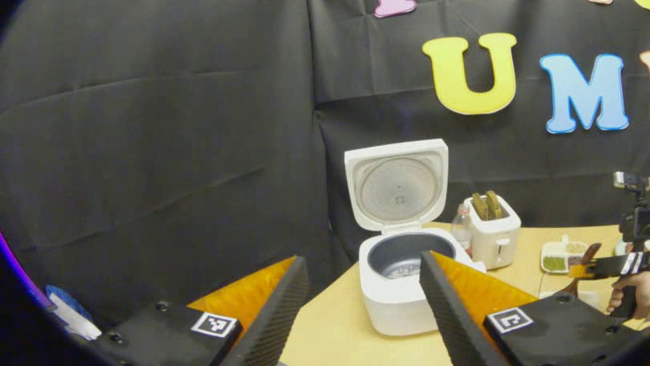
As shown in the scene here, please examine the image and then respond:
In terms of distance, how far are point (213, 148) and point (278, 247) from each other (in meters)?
0.514

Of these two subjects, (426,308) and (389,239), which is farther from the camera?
(389,239)

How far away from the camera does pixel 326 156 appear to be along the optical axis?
4.067ft

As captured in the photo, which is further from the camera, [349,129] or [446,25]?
[349,129]

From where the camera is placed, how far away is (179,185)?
715mm

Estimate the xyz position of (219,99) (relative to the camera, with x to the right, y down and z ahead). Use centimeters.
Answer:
(-37.6, -31.0, 78.9)

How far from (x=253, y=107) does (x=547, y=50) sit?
1.132 m

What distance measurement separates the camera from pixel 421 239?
25.75 inches

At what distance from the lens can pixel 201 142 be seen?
76.2 cm

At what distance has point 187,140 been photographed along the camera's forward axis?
72.4 centimetres

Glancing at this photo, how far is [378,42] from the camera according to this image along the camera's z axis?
0.910 meters

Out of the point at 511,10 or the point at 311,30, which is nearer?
the point at 511,10

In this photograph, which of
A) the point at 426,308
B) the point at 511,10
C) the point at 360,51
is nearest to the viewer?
the point at 426,308

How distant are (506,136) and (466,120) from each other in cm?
16.9

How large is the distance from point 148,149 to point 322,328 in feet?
2.335

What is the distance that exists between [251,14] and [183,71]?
436 millimetres

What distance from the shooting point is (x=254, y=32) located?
84.3 centimetres

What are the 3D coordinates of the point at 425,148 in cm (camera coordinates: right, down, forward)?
(23.6, -8.9, 56.2)

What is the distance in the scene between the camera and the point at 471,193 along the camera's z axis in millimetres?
885

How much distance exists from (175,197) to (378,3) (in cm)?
117.9

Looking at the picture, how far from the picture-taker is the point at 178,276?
0.697m

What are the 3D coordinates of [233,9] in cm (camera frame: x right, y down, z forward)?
(-39.7, -74.0, 74.1)

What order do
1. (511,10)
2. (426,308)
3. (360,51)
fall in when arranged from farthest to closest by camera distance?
(360,51), (511,10), (426,308)
